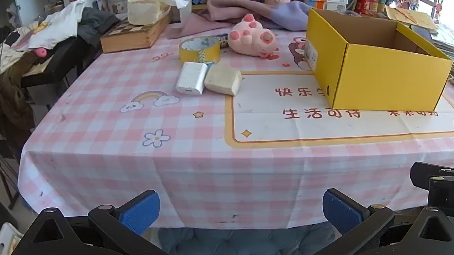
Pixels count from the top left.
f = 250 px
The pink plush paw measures ten centimetres across.
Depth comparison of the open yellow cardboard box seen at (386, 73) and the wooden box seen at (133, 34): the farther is the wooden box.
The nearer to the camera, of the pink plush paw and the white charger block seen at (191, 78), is the white charger block.
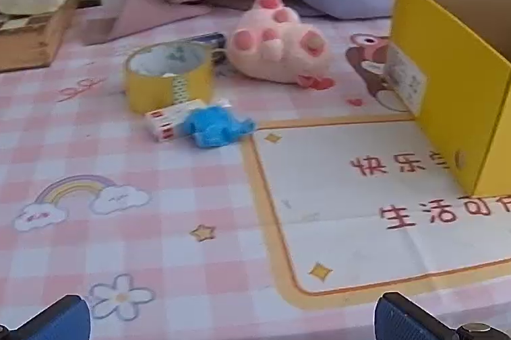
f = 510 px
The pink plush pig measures seven centimetres across.
